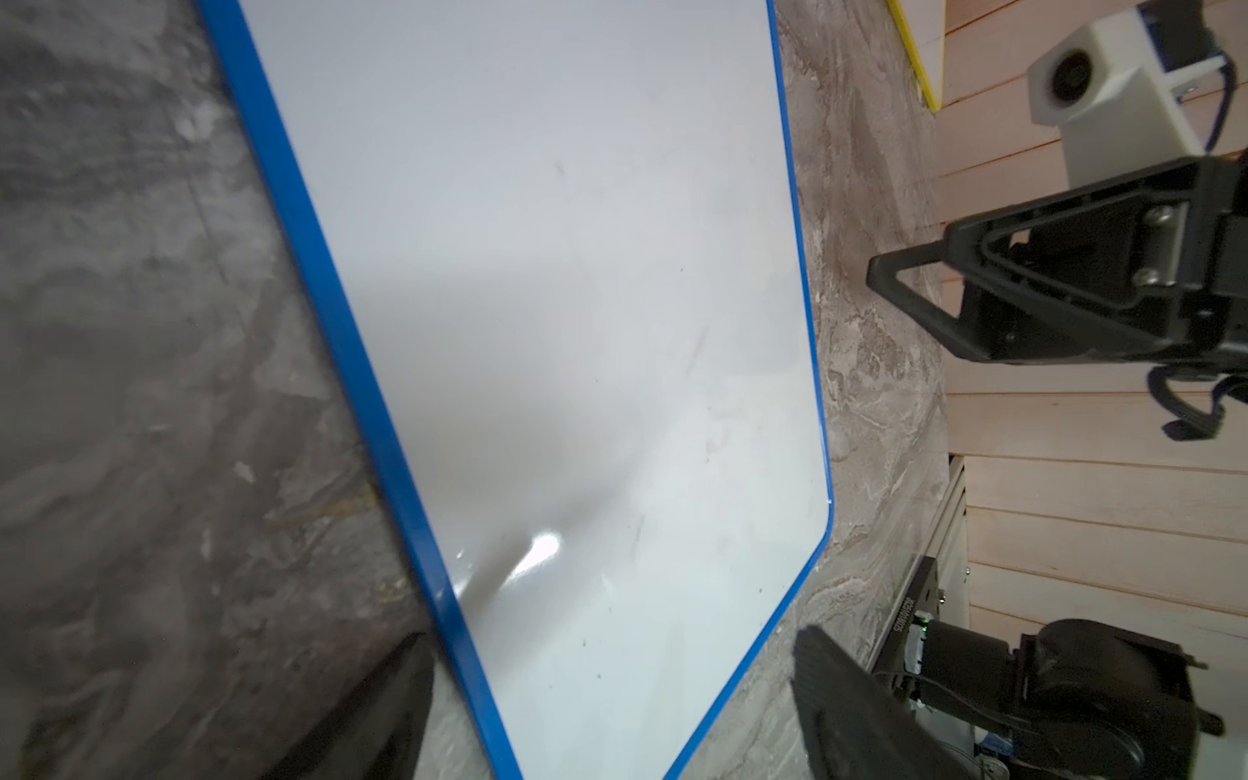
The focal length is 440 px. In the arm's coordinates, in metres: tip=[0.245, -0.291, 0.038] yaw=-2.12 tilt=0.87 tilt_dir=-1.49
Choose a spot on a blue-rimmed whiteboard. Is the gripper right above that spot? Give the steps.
Blue-rimmed whiteboard: at (526, 166)
Going straight down, the gripper lands at: (536, 601)
Offset right in the image ≈ -0.004 m
Offset up in the image ≈ 0.106 m
Image right, in the arm's axes = (cos(yaw), sin(yaw)) = (cos(-2.12), sin(-2.12)) = (-0.522, -0.853)
Image up, in the arm's axes = (-sin(yaw), cos(yaw)) = (0.853, -0.522)
Move = offset right × image right + offset up × image up = -0.004 × (-0.522, -0.853) + 0.106 × (0.853, -0.522) = (0.093, -0.052) m
New position = tip + move = (0.245, -0.291) + (0.093, -0.052) = (0.338, -0.343) m
Length of the move = √(0.093² + (-0.052)²) = 0.107 m
Lined up (within 0.02 m)? 0.107 ≥ 0.02, so no
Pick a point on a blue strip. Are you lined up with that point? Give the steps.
Blue strip: at (331, 301)
Going straight down, the gripper lands at: (536, 601)
Offset right in the image ≈ -0.047 m
Offset up in the image ≈ 0.069 m
Image right, in the arm's axes = (cos(yaw), sin(yaw)) = (cos(-2.12), sin(-2.12)) = (-0.522, -0.853)
Image up, in the arm's axes = (-sin(yaw), cos(yaw)) = (0.853, -0.522)
Move = offset right × image right + offset up × image up = -0.047 × (-0.522, -0.853) + 0.069 × (0.853, -0.522) = (0.083, 0.004) m
New position = tip + move = (0.245, -0.291) + (0.083, 0.004) = (0.328, -0.287) m
Length of the move = √(0.083² + 0.004²) = 0.083 m
Lined up (within 0.02 m)? 0.083 ≥ 0.02, so no
